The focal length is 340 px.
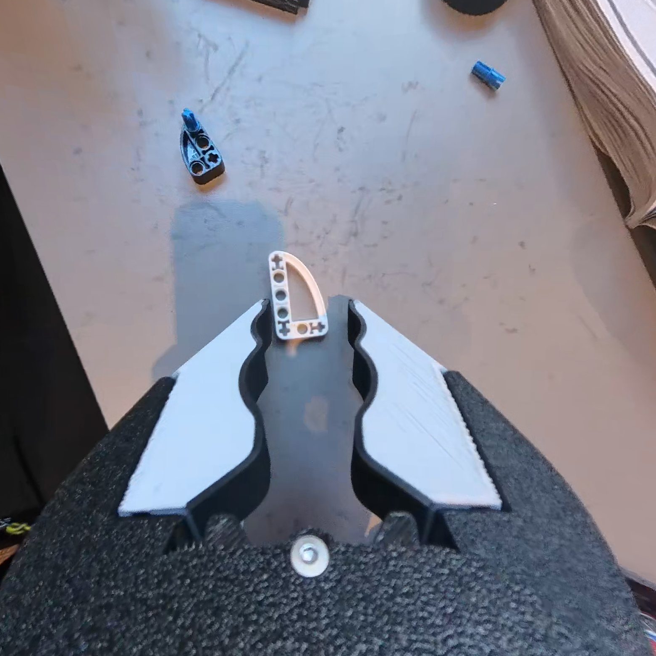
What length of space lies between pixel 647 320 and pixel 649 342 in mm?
11

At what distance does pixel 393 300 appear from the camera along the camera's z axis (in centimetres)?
16.3

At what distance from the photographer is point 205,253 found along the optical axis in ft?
0.50

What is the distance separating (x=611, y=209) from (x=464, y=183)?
0.08 m

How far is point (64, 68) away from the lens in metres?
0.14

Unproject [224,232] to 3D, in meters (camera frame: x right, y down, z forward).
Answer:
(-0.048, -0.043, 0.153)

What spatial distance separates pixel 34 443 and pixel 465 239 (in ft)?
0.96

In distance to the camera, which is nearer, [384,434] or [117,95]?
[384,434]

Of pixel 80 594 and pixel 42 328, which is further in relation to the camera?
pixel 42 328

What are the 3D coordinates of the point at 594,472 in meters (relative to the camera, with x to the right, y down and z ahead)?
(0.133, 0.073, 0.174)

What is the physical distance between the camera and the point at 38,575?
49 mm

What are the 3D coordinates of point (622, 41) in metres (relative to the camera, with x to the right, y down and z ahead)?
(0.124, -0.121, 0.154)

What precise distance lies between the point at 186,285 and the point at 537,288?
0.17 meters

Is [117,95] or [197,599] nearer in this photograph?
[197,599]

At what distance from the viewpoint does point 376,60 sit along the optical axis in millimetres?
165

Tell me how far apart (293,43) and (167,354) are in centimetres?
15.4

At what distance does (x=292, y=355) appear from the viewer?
0.509 ft

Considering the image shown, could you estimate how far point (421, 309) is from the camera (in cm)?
16.5

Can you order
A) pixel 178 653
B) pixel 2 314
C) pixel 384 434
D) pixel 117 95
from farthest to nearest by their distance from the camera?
pixel 2 314, pixel 117 95, pixel 384 434, pixel 178 653

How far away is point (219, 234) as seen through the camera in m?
0.15

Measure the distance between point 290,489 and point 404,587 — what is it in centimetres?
11.5

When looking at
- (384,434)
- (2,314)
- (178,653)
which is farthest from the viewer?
(2,314)

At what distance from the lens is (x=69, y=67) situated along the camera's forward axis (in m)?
0.14
